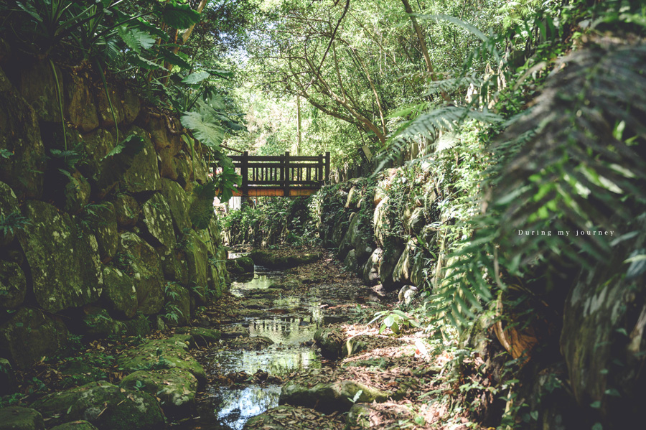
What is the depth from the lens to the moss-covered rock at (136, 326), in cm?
400.0
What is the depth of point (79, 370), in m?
2.92
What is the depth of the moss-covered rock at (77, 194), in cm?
356.6
